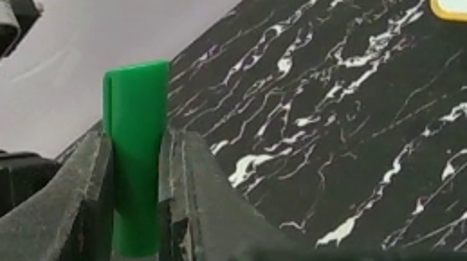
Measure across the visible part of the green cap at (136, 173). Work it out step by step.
Physical span ≈ 3.9 cm
Endpoints: (136, 65), (136, 256)
Span in pixels = 256 − 65 = 191 px
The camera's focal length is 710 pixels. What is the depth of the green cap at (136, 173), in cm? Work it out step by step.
Distance from the camera = focal length × physical span / span in pixels = 710 × 3.9 / 191 = 14.5 cm
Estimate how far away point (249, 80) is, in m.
0.687
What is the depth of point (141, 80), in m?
0.142
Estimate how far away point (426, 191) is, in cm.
45.1
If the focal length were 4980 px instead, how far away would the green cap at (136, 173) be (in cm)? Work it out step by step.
Distance from the camera = focal length × physical span / span in pixels = 4980 × 3.9 / 191 = 101.7 cm
